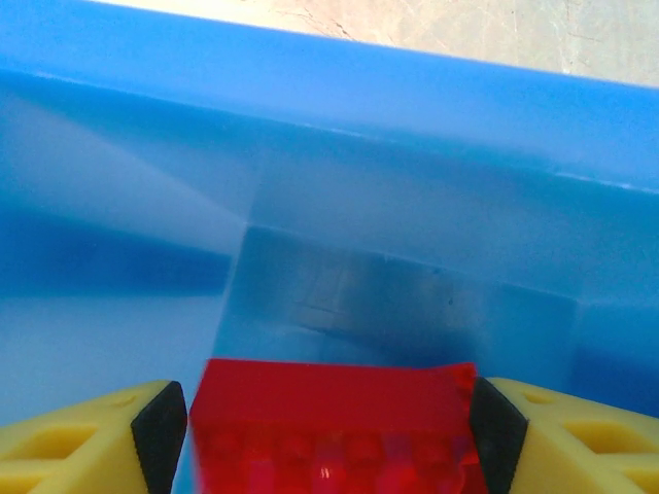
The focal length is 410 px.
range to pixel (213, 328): 15.2 centimeters.
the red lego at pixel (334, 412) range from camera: 9.7 centimeters.
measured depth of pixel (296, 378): 10.7 centimeters.
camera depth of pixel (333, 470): 9.2 centimeters.
